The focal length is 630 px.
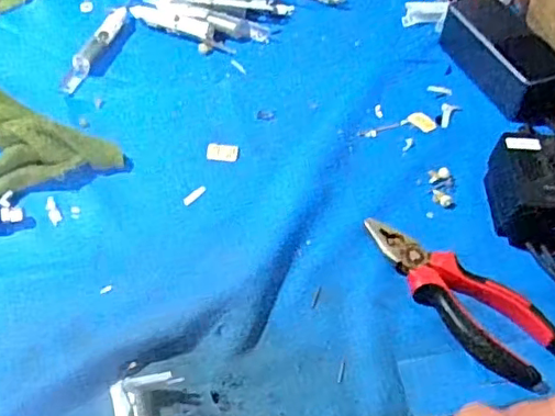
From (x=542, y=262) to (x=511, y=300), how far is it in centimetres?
5.4

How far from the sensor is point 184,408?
391 millimetres

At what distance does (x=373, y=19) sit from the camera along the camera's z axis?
67.9 cm

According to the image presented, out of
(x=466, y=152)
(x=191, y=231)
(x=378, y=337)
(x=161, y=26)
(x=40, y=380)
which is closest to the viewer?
(x=40, y=380)

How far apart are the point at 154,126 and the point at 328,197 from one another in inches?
6.73

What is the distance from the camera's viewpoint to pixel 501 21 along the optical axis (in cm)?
60.5

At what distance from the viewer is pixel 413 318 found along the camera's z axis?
453 millimetres

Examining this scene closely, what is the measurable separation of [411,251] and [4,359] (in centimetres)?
29.3

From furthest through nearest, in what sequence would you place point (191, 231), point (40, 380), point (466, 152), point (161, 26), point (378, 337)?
point (161, 26)
point (466, 152)
point (191, 231)
point (378, 337)
point (40, 380)

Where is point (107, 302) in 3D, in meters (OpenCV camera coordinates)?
(-0.120, 0.066, 0.439)

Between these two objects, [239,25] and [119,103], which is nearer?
[119,103]

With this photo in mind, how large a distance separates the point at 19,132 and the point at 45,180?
44 millimetres

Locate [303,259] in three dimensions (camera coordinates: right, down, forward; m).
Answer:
(0.020, 0.039, 0.475)

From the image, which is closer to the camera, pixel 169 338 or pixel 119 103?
pixel 169 338

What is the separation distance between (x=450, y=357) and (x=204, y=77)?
0.341m

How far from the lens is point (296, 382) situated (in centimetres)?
41.3

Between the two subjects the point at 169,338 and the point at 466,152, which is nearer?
the point at 169,338

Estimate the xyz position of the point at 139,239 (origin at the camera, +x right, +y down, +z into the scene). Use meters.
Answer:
(-0.106, 0.024, 0.479)

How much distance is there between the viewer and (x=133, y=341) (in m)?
0.412

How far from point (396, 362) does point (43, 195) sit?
298 millimetres

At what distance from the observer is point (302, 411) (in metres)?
0.400

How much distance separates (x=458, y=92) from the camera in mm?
605

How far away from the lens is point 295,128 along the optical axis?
22.19 inches
